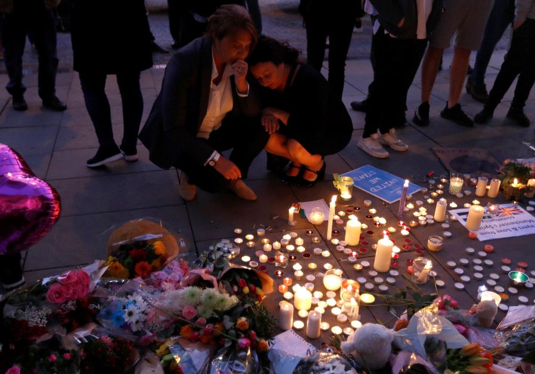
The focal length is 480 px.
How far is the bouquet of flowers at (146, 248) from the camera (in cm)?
222.7
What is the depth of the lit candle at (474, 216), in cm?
279.7
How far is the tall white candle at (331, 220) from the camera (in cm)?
260.4
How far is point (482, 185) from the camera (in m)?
3.186
